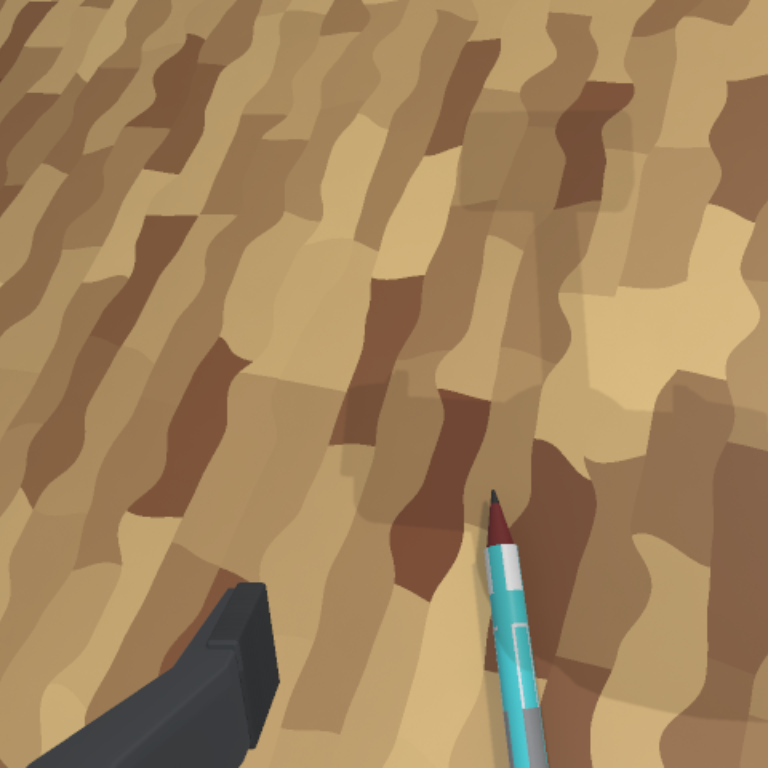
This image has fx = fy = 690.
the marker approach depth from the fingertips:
0.083 m
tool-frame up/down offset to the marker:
down 0.079 m
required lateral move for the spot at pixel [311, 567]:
left
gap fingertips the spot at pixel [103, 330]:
0.300 m
